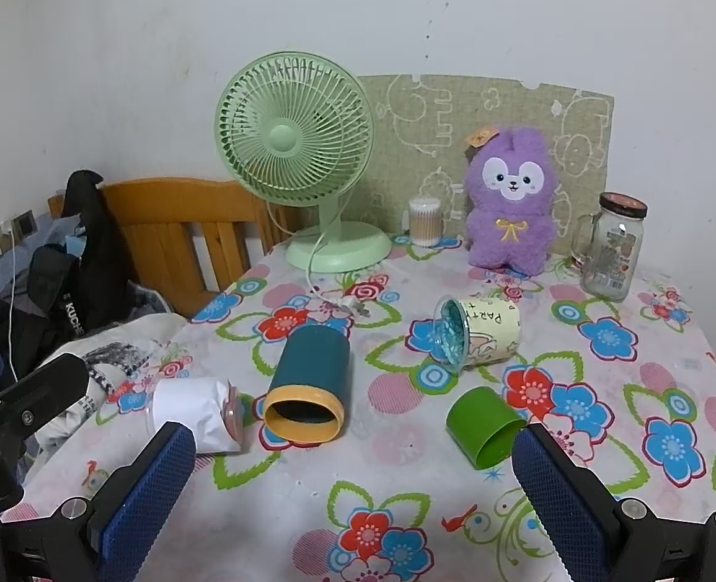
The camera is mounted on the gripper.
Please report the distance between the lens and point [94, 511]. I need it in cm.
5.9 centimeters
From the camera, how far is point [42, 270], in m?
0.761 meters
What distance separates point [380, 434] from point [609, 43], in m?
0.632 meters
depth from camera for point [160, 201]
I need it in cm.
80.3 centimeters
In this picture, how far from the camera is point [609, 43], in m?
0.396 meters
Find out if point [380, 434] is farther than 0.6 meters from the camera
No
